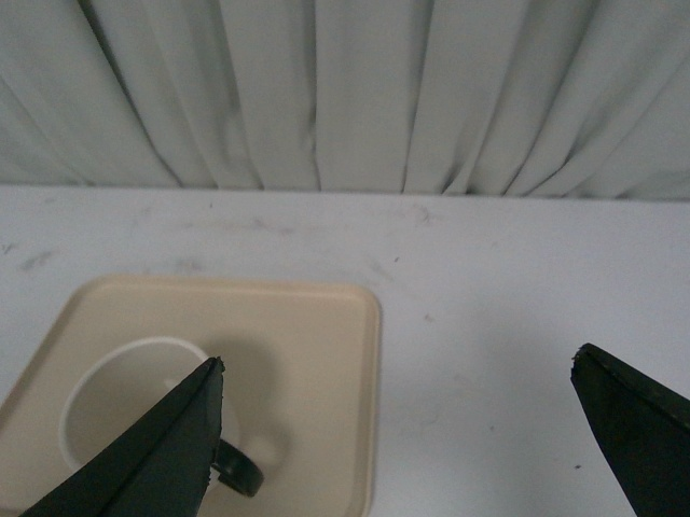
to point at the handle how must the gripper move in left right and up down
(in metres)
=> 0.073 metres left and 0.171 metres down
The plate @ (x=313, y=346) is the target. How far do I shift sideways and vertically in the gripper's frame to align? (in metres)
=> 0.038 metres left and 0.193 metres down
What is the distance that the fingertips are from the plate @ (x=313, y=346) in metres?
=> approximately 0.300 metres
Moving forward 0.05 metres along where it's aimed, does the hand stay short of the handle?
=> yes
